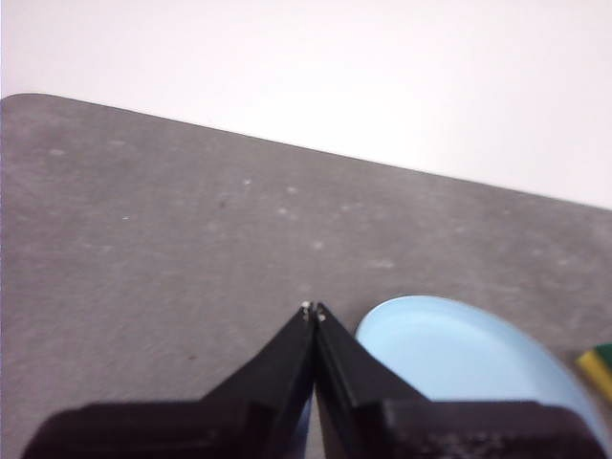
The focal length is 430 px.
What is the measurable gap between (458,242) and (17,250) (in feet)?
1.719

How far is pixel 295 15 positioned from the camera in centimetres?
68.3

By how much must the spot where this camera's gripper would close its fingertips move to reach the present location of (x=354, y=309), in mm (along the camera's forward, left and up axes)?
(292, -40, -51)

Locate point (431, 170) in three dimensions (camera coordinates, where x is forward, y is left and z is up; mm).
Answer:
(855, -233, 117)

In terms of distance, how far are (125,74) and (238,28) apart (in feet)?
0.646

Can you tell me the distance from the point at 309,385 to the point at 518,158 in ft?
2.857

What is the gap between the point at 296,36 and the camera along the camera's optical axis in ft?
2.296

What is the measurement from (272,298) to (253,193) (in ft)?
0.707

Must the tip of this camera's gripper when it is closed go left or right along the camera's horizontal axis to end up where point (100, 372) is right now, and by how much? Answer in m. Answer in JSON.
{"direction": "left", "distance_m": 0.143}

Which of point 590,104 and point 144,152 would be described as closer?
point 144,152

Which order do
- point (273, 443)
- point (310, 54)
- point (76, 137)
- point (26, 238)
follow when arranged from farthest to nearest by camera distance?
point (310, 54), point (76, 137), point (26, 238), point (273, 443)

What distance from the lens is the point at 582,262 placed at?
675 millimetres

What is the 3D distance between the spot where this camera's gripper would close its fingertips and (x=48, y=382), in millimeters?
233

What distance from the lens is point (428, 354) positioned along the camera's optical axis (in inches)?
15.35

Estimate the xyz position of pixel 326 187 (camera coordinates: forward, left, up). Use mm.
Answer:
(667, -20, 65)

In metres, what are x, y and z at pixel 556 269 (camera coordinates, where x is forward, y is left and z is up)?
(0.629, -0.350, -0.056)

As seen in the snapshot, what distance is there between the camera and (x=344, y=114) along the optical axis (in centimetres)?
77.7

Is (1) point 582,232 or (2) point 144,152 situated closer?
(2) point 144,152

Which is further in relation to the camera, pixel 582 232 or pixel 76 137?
pixel 582 232

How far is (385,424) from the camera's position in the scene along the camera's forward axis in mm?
54

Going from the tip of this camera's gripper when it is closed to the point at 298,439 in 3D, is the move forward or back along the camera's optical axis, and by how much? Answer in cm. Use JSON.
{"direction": "back", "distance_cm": 3.3}

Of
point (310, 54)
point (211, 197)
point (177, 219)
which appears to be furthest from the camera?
point (310, 54)

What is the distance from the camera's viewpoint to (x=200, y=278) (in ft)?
1.325

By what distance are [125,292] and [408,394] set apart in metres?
0.332

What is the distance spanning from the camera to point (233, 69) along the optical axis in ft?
2.353

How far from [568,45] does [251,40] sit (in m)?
0.533

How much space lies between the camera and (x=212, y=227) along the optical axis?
486mm
